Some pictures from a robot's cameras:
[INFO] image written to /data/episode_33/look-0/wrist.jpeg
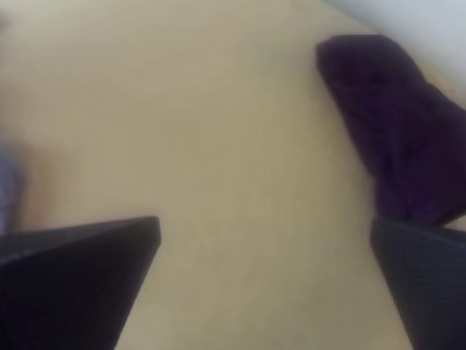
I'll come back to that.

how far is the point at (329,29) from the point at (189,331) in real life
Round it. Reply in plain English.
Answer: About 42 centimetres.
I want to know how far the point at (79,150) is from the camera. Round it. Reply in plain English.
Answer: 31 centimetres, roughly.
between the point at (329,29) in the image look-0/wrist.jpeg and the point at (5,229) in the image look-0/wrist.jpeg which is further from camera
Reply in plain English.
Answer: The point at (329,29) in the image look-0/wrist.jpeg is further.
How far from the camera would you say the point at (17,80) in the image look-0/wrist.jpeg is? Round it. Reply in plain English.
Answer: I'd estimate 32 centimetres.
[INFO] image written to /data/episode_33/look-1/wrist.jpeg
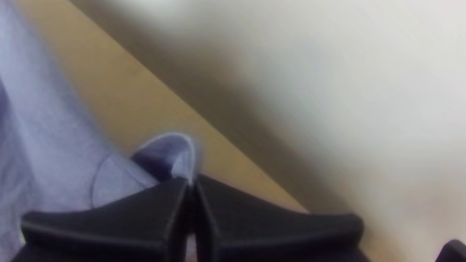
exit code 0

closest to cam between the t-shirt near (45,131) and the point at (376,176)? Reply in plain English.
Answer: The t-shirt near (45,131).
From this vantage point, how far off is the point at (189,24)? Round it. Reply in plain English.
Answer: Estimated at 42 centimetres.
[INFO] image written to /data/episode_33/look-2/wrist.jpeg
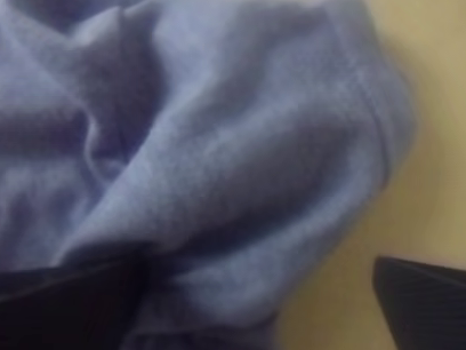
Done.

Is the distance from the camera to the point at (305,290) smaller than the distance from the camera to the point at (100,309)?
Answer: nope
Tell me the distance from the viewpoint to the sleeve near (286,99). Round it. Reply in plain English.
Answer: Maybe 10 centimetres.
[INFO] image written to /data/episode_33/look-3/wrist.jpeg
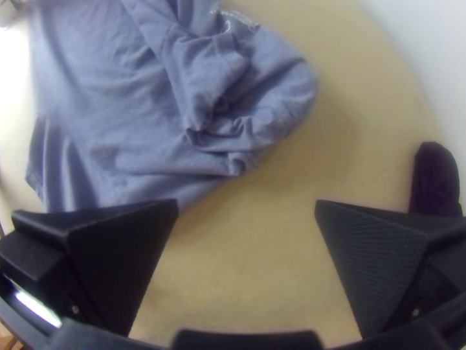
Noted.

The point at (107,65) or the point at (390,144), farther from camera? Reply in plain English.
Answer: The point at (390,144), by depth.
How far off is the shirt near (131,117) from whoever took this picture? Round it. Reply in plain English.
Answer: Maybe 23 centimetres.
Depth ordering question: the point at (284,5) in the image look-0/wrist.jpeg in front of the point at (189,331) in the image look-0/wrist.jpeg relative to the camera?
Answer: nope
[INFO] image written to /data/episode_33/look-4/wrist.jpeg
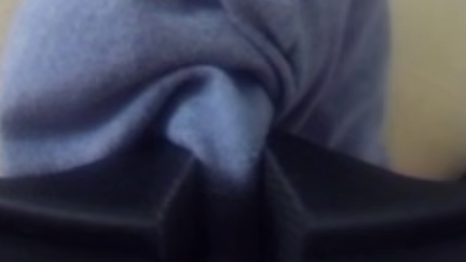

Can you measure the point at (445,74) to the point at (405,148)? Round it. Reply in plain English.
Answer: That's roughly 8 centimetres.
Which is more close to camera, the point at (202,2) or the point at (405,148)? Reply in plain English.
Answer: the point at (202,2)
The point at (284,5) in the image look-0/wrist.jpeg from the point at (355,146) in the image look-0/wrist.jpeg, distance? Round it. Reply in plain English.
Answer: I'd say 23 centimetres.
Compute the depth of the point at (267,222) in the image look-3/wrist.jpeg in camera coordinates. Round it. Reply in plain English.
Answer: Estimated at 24 centimetres.
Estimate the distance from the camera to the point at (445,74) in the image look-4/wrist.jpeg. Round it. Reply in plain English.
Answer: Estimated at 27 centimetres.
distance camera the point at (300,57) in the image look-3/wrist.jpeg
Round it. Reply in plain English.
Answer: 20 centimetres or so.
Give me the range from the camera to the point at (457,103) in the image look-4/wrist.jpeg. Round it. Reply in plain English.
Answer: Roughly 28 centimetres.
